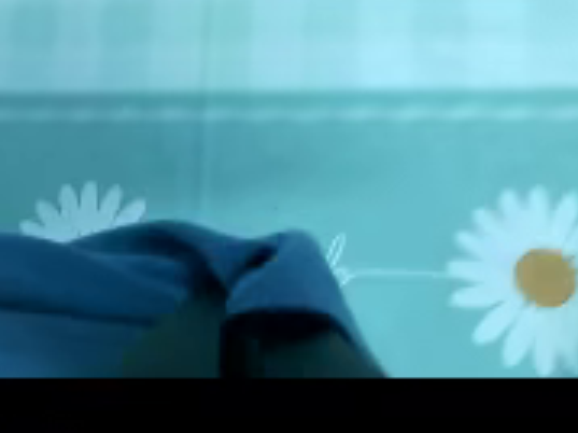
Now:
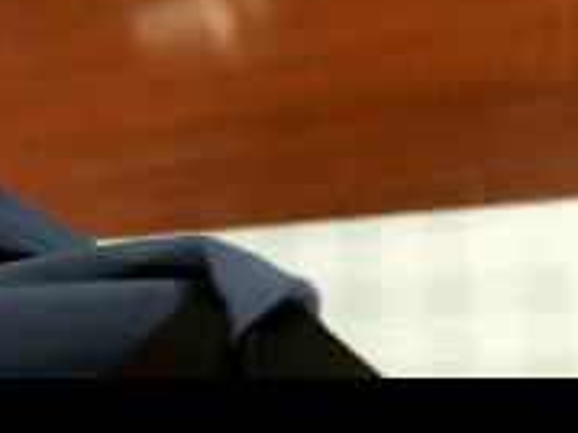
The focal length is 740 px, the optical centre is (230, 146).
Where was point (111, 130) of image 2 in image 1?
out of view
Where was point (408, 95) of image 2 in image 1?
out of view
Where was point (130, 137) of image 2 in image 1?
out of view
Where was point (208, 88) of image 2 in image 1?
out of view
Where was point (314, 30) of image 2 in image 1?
out of view
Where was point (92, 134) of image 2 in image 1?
out of view
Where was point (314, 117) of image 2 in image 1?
out of view
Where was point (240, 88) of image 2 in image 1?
out of view
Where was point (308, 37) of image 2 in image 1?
out of view
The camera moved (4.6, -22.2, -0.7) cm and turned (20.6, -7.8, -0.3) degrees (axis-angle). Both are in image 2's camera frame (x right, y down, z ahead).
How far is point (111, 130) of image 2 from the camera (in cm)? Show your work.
Same point in image 1: out of view, so can't triangulate
Estimated depth ≈ 150.9 cm
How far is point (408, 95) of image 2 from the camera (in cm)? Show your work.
Same point in image 1: out of view, so can't triangulate
Estimated depth ≈ 130.7 cm
